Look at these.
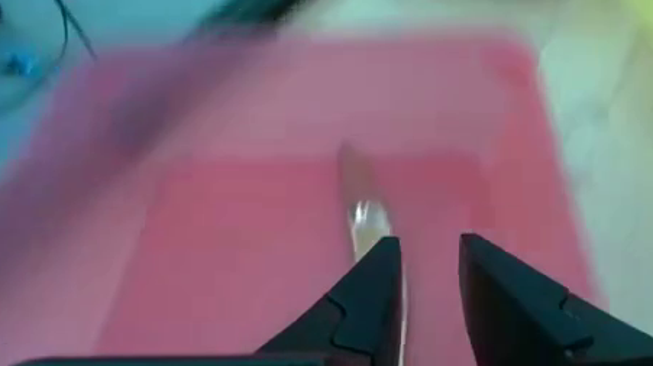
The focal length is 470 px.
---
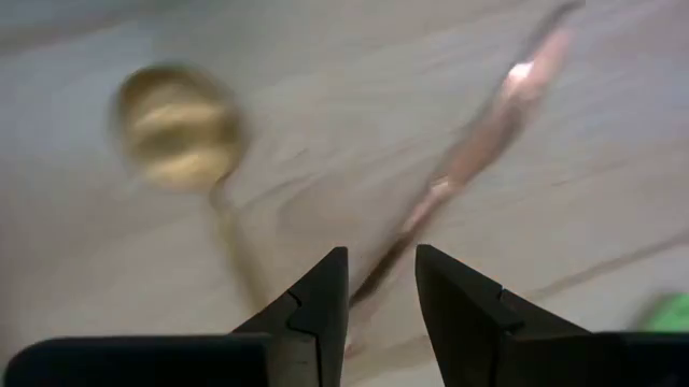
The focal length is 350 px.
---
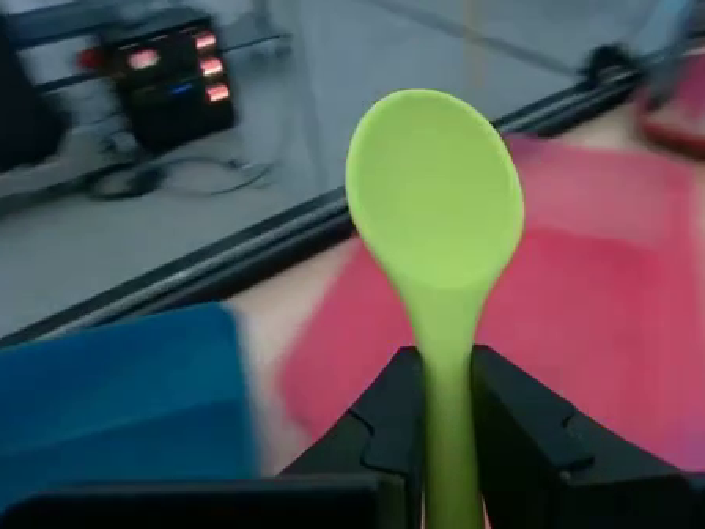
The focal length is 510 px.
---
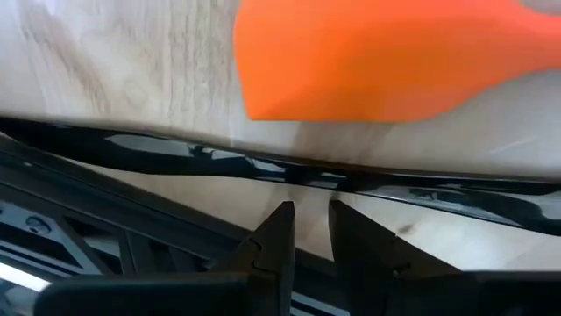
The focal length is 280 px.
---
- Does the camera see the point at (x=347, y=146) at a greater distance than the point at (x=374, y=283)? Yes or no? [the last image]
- yes
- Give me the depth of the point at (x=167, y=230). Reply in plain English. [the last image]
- About 12 centimetres from the camera.
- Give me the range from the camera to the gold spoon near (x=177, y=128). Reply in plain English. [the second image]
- 16 centimetres.
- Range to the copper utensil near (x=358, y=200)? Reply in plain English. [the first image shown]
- 22 centimetres or so.
